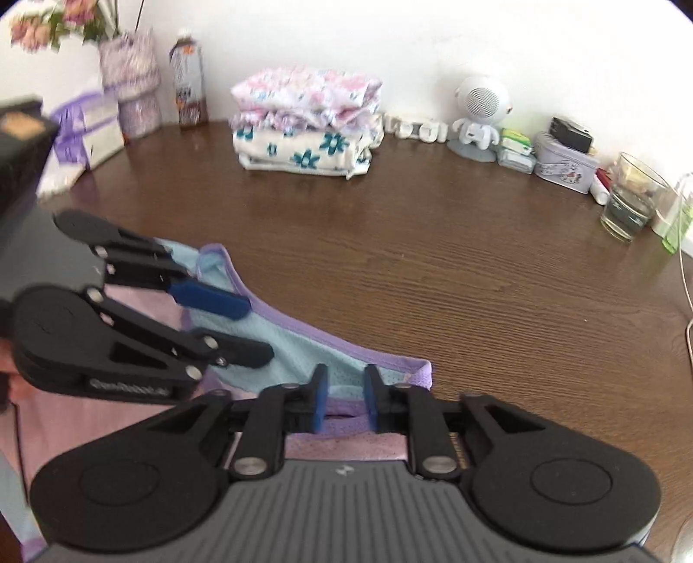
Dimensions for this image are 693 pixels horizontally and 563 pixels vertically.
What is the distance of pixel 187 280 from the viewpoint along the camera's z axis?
0.180 meters

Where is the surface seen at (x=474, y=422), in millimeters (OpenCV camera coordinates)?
(33, 34, 74)

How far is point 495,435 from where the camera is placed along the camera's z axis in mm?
63

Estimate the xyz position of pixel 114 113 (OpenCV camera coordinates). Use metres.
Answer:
(-0.454, -0.349, 0.435)

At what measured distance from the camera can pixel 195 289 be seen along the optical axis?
18.2cm

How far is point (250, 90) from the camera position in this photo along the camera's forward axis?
0.324 m

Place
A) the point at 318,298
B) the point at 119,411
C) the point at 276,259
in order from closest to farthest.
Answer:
the point at 119,411, the point at 318,298, the point at 276,259

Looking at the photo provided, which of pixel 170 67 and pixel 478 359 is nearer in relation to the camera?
pixel 478 359

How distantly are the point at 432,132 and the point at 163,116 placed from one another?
22.54 inches

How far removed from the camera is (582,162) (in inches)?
14.68

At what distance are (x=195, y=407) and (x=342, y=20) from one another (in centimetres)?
56.8

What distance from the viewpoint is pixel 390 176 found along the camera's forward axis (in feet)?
1.228

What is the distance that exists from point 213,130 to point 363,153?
0.329 m

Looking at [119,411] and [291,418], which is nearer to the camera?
[291,418]

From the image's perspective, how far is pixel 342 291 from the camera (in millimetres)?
244

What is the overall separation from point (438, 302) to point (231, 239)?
191 millimetres

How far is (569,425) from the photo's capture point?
0.546ft

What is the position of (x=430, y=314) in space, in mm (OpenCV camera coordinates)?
(61, 16, 231)

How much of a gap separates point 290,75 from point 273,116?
7.5 centimetres

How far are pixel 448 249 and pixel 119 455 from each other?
282 mm

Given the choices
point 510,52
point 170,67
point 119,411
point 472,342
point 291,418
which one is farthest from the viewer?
point 170,67

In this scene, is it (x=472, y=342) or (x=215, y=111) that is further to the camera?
(x=215, y=111)

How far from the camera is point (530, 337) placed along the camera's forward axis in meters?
0.217
